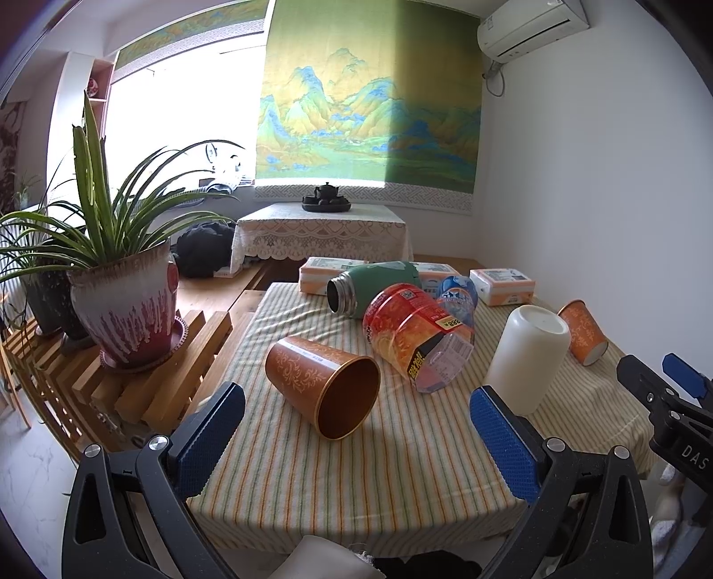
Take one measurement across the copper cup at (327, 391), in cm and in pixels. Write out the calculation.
True size ≈ 9.9 cm
Edge pixels: (266, 374), (373, 405)
Size in pixels = √((373 − 266)² + (405 − 374)²) = 111 px
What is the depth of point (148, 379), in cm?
25.6
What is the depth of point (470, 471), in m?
0.179
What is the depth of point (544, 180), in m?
1.033
